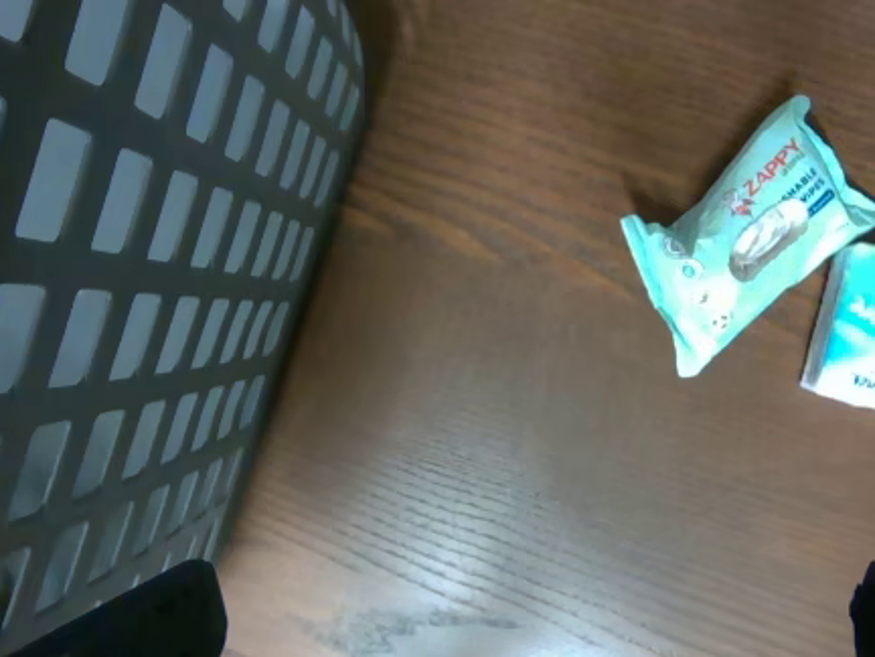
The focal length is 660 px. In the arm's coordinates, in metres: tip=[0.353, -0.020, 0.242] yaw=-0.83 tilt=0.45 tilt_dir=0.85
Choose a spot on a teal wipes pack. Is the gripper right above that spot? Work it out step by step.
Teal wipes pack: at (780, 213)
Going straight down, the gripper lands at: (554, 427)
Offset right in the picture ≈ 0.102 m
Offset up in the picture ≈ 0.102 m
Picture right, in the arm's axes = (cos(yaw), sin(yaw)) = (cos(-0.83), sin(-0.83)) = (0.675, -0.738)
Picture up, in the arm's axes = (-sin(yaw), cos(yaw)) = (0.738, 0.675)
Move = offset right · picture right + offset up · picture up = 0.102 · (0.675, -0.738) + 0.102 · (0.738, 0.675) = (0.144, -0.006) m
Target = tip + move = (0.353, -0.020) + (0.144, -0.006) = (0.497, -0.026) m
Distance to move = √(0.144² + (-0.006)²) = 0.144 m
Lined up (within 0.02 m)? 0.144 ≥ 0.02, so no
